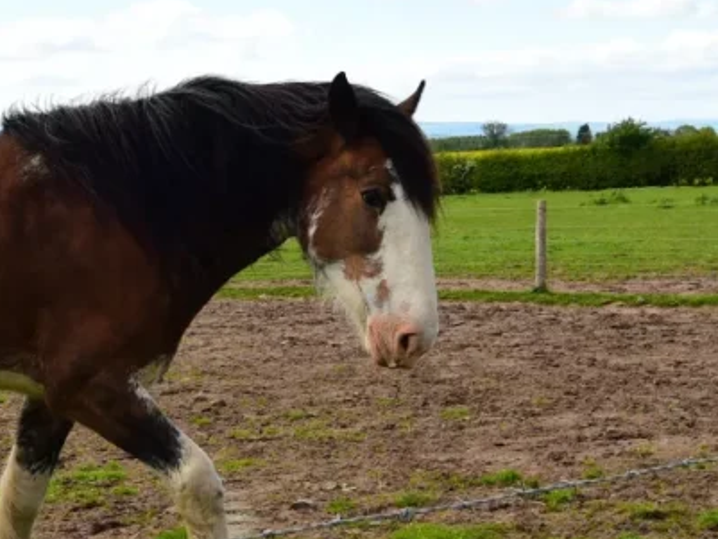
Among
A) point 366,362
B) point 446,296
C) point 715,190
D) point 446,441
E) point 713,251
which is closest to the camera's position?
point 446,441

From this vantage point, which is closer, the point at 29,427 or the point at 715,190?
the point at 29,427

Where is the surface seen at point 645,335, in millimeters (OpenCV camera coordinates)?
(2709, 648, 12635)

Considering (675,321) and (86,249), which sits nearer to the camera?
(86,249)

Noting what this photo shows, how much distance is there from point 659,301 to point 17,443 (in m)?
11.2

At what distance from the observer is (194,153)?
4490mm

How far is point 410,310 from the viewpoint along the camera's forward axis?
4.11 meters

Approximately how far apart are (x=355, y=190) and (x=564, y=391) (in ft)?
19.0

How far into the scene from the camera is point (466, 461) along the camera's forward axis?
766cm

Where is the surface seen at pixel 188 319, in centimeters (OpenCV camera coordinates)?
(-63, 19, 461)

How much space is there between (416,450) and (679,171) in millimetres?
35868

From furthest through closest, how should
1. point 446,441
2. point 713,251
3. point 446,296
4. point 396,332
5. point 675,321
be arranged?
point 713,251 → point 446,296 → point 675,321 → point 446,441 → point 396,332

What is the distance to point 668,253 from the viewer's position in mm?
21149

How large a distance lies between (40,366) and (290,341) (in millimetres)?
8322

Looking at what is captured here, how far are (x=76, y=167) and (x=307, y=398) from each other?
5.44m

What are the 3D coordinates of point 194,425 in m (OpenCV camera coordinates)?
(-1.16, 1.10, 8.69)

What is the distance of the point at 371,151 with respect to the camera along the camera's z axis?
4.34 meters

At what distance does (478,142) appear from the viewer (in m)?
59.3

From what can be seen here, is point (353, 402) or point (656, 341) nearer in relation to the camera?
point (353, 402)

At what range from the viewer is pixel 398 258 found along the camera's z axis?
165 inches

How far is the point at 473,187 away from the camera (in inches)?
1699

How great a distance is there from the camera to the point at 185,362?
11.4 meters

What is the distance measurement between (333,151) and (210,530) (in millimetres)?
1390
